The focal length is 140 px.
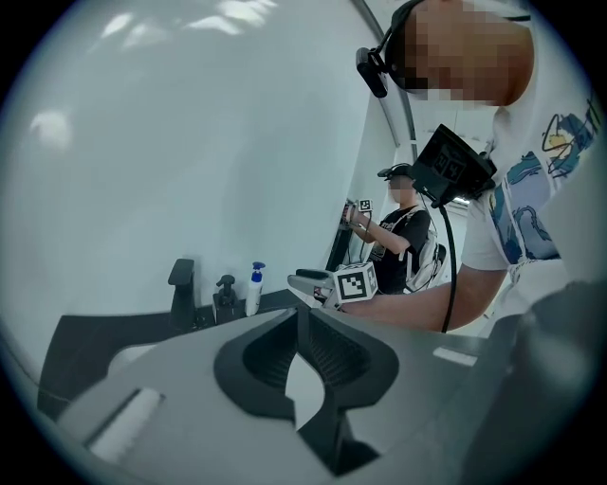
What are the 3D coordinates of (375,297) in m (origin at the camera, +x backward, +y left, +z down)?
(-0.270, -0.148, 0.120)

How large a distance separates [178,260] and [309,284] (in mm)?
310

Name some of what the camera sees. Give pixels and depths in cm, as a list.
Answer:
- bottle [254, 290]: 39.1 cm

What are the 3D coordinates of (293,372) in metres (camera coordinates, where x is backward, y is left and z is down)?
(-0.298, 0.028, 0.348)

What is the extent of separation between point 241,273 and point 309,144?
1.688 ft

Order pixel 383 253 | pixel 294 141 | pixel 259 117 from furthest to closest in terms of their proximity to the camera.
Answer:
pixel 383 253
pixel 294 141
pixel 259 117

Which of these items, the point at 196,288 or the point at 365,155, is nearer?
the point at 196,288

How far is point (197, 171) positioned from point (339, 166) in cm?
58.1

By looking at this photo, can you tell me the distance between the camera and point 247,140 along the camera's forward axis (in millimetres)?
320

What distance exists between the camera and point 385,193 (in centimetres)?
197.9

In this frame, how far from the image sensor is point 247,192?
0.38m

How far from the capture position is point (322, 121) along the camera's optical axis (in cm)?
46.6

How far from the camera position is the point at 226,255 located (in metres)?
0.39

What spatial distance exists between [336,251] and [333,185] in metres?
1.04

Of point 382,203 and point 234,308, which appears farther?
point 382,203

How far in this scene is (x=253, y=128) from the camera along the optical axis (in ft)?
1.04

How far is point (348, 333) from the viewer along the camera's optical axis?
0.222ft

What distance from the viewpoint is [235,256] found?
412 millimetres
